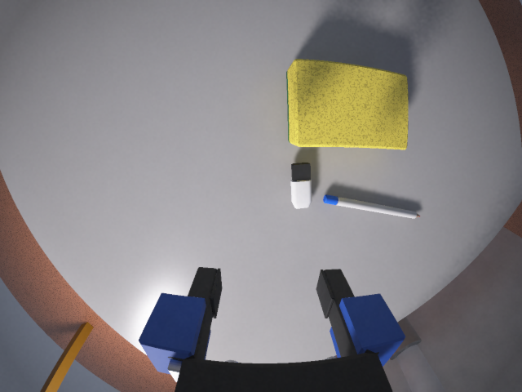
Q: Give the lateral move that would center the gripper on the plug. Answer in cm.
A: 3.3 cm to the right
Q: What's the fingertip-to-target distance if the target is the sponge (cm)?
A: 14.2 cm
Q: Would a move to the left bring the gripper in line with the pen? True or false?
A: false
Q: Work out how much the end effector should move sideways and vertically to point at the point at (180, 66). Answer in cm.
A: 8.2 cm to the left and 15.2 cm up
